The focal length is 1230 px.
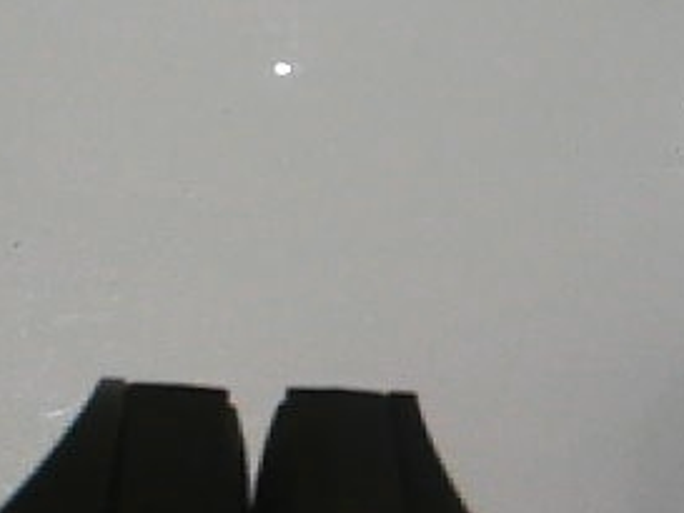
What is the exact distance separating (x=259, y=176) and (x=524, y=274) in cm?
11.3

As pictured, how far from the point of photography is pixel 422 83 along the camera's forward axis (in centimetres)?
55.0

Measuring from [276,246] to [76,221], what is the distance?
7.9cm

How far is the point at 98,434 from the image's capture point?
102mm

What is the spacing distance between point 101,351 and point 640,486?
0.183 m

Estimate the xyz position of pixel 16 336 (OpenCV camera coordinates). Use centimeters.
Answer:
(-11.4, 2.8, 42.5)

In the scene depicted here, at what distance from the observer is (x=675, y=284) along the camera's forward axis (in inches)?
18.50

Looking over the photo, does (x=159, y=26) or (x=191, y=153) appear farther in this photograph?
(x=159, y=26)

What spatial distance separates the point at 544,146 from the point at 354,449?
1.419 feet

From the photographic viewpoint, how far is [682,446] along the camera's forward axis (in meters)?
0.416

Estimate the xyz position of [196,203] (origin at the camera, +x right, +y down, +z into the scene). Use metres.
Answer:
(-0.057, -0.021, 0.482)

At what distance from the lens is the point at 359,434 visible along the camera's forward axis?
0.106 metres

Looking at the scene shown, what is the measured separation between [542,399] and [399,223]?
95 millimetres

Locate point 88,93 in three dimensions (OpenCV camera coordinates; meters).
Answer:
(-0.111, -0.071, 0.529)

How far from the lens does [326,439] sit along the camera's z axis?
0.105 metres

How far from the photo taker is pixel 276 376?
0.421 m

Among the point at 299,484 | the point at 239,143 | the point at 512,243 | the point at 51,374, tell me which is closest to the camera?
the point at 299,484

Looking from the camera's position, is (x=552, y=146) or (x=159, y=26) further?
(x=159, y=26)

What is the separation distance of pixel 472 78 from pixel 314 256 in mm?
139

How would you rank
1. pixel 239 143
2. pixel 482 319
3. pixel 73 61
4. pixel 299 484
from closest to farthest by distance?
1. pixel 299 484
2. pixel 482 319
3. pixel 239 143
4. pixel 73 61

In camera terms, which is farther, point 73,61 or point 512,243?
point 73,61

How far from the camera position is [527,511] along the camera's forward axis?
392 mm

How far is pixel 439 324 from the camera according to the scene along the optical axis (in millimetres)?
446
